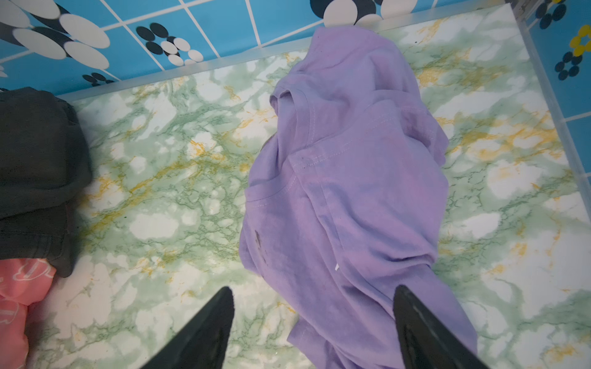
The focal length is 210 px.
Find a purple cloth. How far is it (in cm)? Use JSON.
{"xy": [347, 190], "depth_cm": 23.1}
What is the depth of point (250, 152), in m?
0.312
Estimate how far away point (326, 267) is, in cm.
23.0
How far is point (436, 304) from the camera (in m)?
0.200
